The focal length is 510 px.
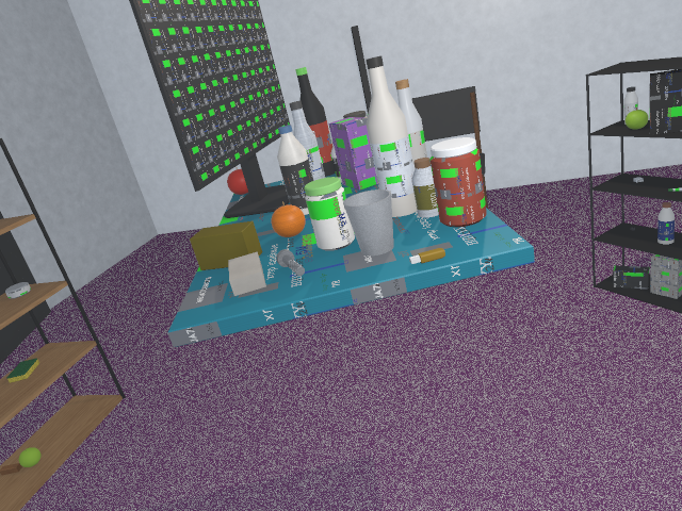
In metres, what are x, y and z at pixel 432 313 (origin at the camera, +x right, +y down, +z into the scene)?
(0.429, 0.273, 2.386)

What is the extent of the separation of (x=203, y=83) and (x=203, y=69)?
0.033 meters

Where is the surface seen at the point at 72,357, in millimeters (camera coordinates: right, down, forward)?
(-1108, 421, 2096)

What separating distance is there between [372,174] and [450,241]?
18.07 inches

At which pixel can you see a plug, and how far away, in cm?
(428, 256), 78.6 cm

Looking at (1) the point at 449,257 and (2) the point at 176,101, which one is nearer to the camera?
(1) the point at 449,257

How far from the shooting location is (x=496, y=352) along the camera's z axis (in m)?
2.008

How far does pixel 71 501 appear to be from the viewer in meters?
1.773

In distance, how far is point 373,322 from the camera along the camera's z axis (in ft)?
7.984

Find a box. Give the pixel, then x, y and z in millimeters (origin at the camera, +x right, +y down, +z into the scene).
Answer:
(354, 152), at (32, -248, 1222)

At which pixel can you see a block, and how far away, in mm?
(246, 274), 838 mm

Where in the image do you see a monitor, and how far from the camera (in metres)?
(217, 89), 1.166 metres

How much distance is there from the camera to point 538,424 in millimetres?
1625

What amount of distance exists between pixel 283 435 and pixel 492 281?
130.1 centimetres

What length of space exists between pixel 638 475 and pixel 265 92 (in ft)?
4.837

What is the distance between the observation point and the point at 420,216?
98.4 cm

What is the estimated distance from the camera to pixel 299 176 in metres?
1.135

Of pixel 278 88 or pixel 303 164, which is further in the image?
pixel 278 88

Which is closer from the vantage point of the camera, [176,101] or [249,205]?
[176,101]

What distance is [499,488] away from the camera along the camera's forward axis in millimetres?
1443

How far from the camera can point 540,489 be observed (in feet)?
4.626
